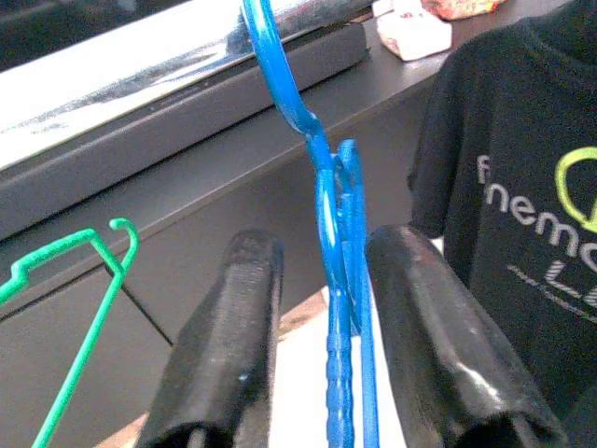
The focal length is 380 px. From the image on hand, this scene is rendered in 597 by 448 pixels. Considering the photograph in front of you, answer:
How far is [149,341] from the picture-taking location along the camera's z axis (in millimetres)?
608

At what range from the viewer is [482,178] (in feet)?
1.410

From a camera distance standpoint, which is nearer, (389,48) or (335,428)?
(335,428)

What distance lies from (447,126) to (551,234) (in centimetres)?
16.0

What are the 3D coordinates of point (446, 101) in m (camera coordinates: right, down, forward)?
(0.158, -0.133, 0.418)

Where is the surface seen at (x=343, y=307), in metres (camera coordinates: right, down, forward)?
(0.012, 0.026, 0.114)

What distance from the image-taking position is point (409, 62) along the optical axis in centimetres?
72.3

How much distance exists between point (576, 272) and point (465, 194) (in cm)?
14.8

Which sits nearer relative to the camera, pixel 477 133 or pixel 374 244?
pixel 374 244

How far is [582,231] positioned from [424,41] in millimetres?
516

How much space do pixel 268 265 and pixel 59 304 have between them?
1.797ft

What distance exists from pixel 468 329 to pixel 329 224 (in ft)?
0.198

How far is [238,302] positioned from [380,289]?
3.4 cm

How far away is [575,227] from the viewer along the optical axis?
0.328 metres

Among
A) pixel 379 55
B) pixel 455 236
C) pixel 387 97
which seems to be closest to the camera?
pixel 455 236

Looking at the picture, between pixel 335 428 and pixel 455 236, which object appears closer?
pixel 335 428

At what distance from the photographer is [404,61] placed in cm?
73.5

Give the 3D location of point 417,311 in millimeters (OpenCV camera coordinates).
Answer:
(19, 15, 64)

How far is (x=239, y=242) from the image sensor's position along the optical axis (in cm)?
8.5

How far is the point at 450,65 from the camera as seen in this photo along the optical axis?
399 millimetres

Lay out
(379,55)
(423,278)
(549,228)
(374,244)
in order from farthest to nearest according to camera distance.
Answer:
(379,55) → (549,228) → (374,244) → (423,278)

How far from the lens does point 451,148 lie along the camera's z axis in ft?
1.473

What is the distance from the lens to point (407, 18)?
711 millimetres
